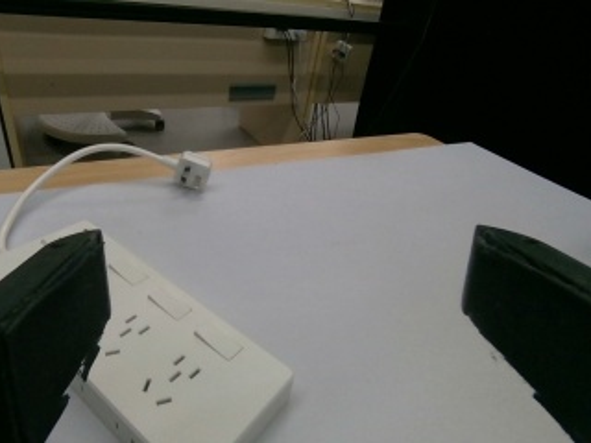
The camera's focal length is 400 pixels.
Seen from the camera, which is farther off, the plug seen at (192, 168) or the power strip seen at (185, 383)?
the plug
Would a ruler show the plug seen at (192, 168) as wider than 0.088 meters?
nope
